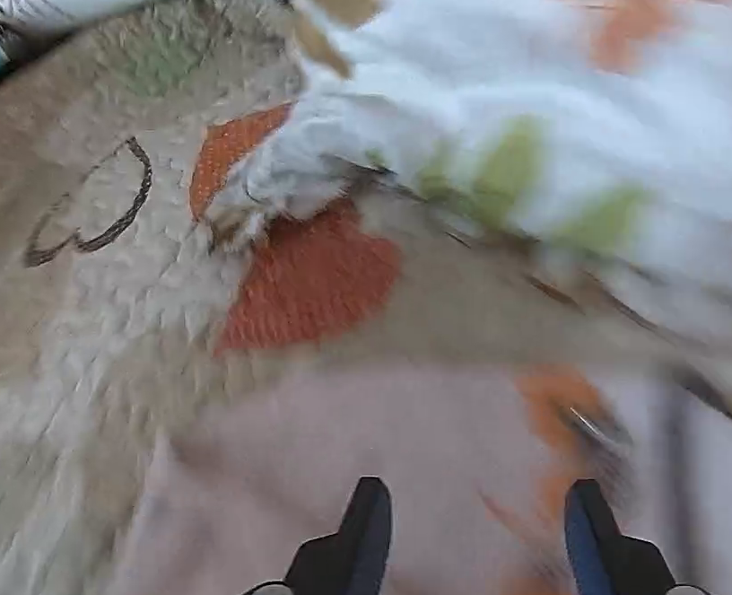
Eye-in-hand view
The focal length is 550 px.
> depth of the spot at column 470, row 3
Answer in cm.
20.7 cm
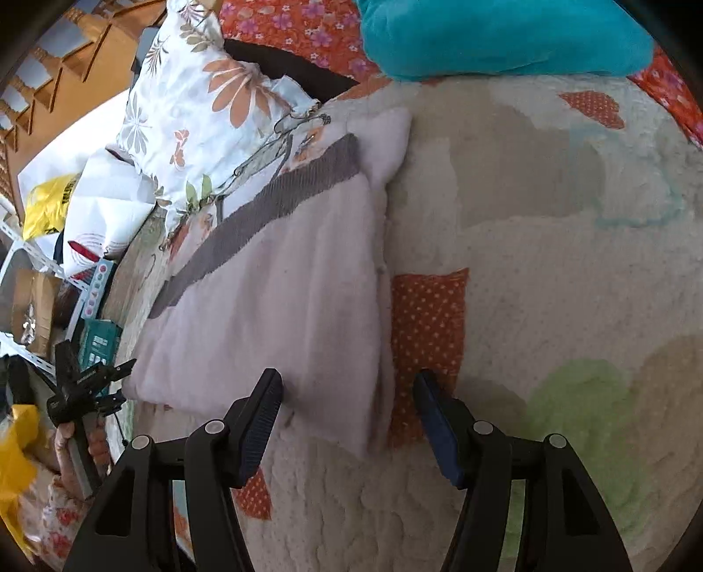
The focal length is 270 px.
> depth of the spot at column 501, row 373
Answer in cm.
9.7 cm
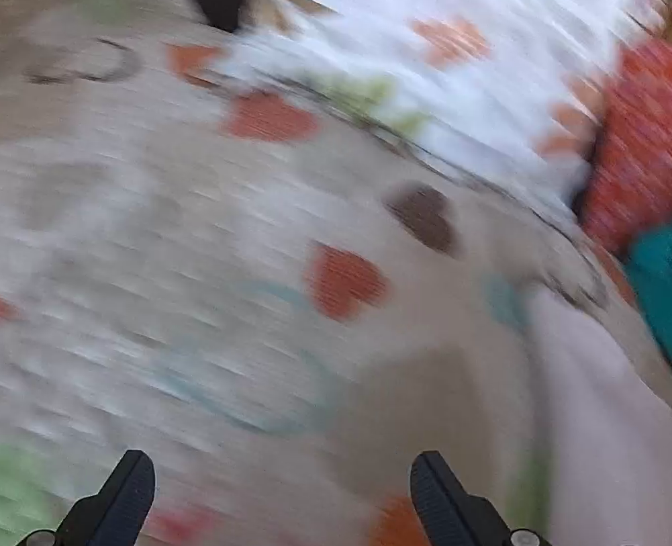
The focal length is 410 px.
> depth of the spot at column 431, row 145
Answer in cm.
39.5 cm
